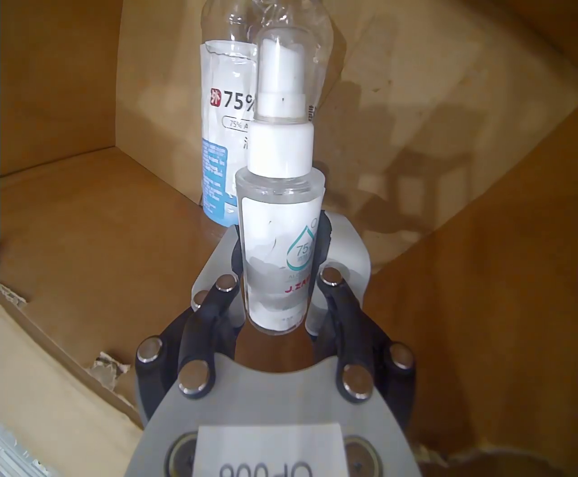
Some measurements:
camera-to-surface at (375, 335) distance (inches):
2.9
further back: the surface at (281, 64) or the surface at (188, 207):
surface at (188, 207)
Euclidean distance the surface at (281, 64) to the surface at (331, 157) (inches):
3.5
